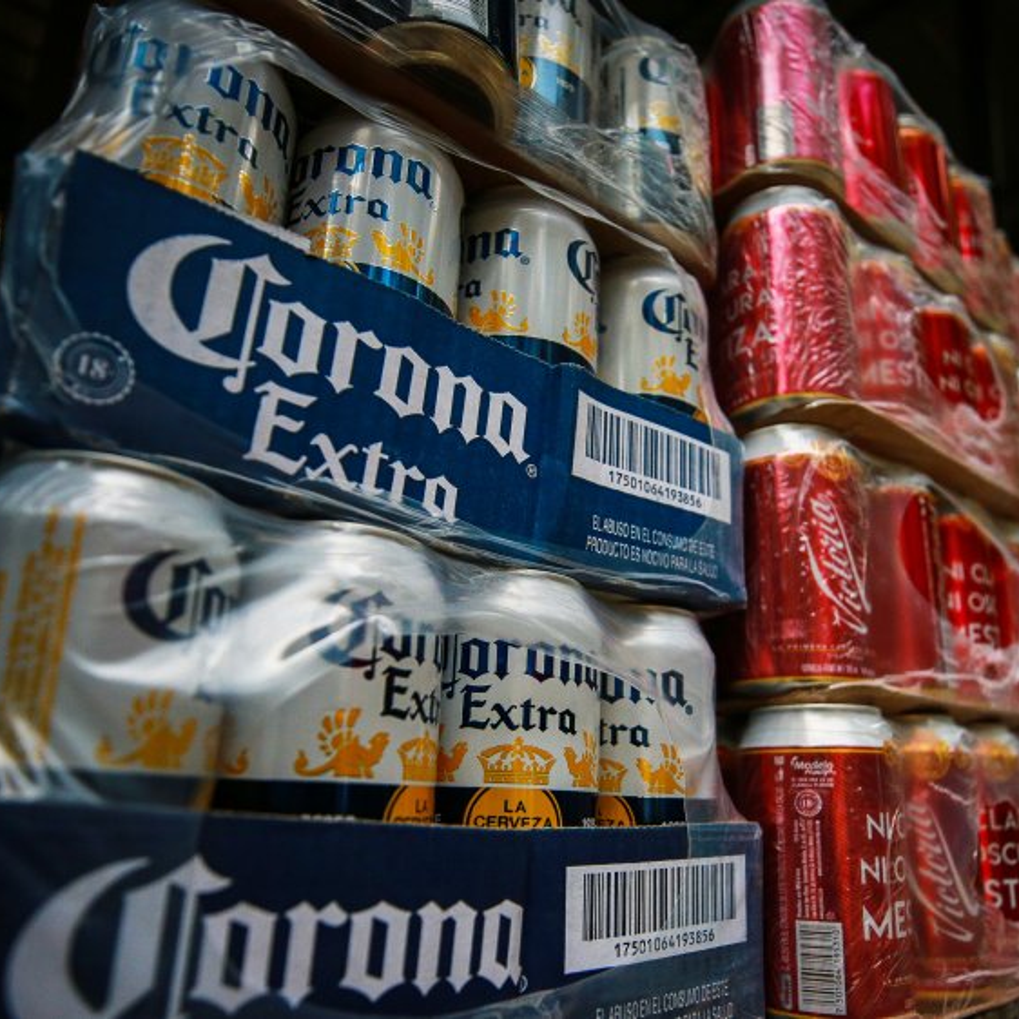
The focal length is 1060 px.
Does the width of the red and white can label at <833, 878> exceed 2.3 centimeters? yes
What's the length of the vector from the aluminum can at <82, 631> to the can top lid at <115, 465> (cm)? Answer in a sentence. The distance from the aluminum can at <82, 631> to the can top lid at <115, 465> is 4.4 centimeters.
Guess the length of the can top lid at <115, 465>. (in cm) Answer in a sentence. The length of the can top lid at <115, 465> is about 5.5 centimeters.
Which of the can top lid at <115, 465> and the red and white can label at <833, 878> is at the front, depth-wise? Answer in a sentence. Measured from the camera, the closer of the can top lid at <115, 465> and the red and white can label at <833, 878> is the can top lid.
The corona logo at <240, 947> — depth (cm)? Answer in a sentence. The corona logo at <240, 947> appears at a camera distance of 26.1 centimeters.
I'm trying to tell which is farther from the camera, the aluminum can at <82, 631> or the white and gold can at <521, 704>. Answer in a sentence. In terms of distance to the camera, between the aluminum can at <82, 631> and the white and gold can at <521, 704> the larger belongs to the white and gold can.
